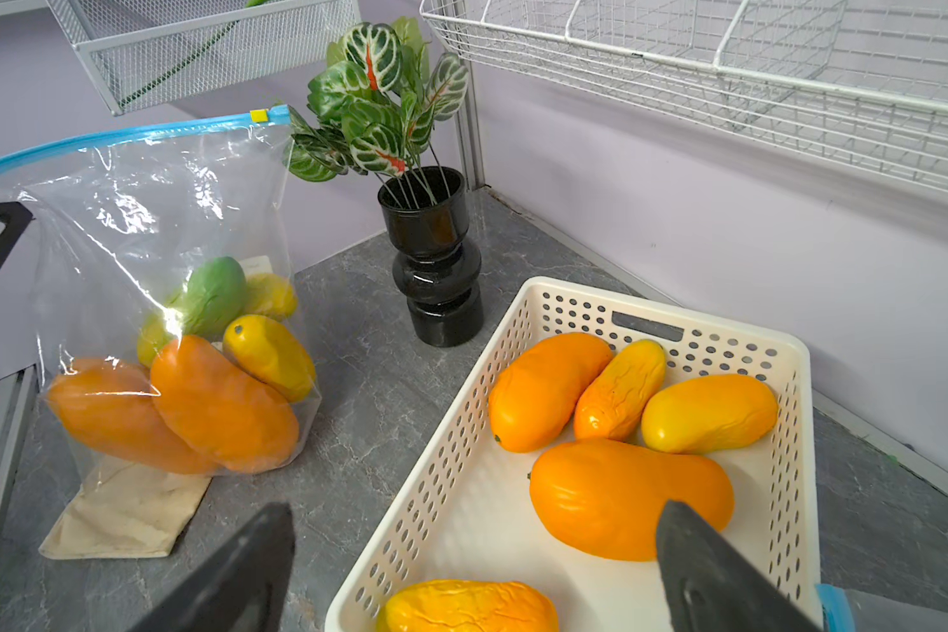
Q1. Give the horizontal offset in the image from the fingertips to the black vase at (440, 272). (Unit: m) Count right as positive.
A1. -0.03

Q2. Measured only along the gripper's pointing direction, how far away from the fingertips is the cream perforated basket at (645, 308), in m?
A2. 0.29

Q3. Give me the side offset to the cream perforated basket at (645, 308), measured from the fingertips. (Unit: m) Use signs: + is right.
A3. 0.16

